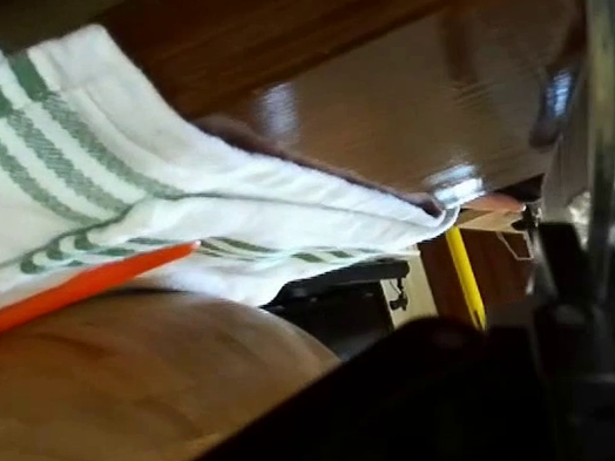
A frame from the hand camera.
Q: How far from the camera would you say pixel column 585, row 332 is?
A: 11.9cm.
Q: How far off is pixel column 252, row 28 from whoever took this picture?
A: 24.0cm.
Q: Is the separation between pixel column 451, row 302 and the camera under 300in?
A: Yes.
